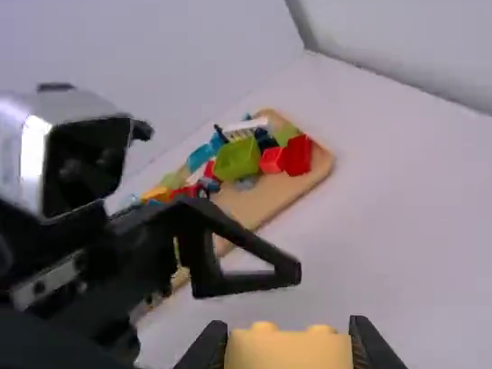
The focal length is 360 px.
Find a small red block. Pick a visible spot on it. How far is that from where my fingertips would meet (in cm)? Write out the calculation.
Where the fingertips would meet: pixel (292, 338), depth ≈ 9.5 cm
Small red block: pixel (300, 146), depth ≈ 51.5 cm
Forward = object depth - fingertip depth = 51.5 - 9.5 = 42.0 cm
Right of the fingertips ≈ 1.4 cm
Down from the fingertips ≈ -12.5 cm
Distance = sqrt(forward^2 + right^2 + down^2) = sqrt(42.0^2 + 1.4^2 + (-12.5)^2) = 43.8 cm
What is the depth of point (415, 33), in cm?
49.2
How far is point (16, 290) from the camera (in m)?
0.135
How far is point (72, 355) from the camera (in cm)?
10.7
